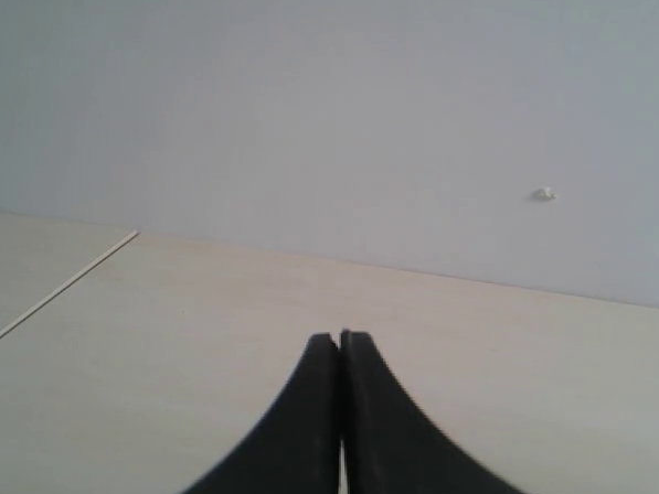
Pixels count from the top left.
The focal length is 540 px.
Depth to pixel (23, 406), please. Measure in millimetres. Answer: 441 mm.
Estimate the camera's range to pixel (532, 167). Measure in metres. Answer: 0.62 m.
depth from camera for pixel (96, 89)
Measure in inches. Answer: 26 in.
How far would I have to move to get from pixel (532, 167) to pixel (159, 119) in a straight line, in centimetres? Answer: 45 cm.
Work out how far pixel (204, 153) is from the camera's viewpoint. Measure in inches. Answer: 27 in.
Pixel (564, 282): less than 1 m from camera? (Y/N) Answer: Y.
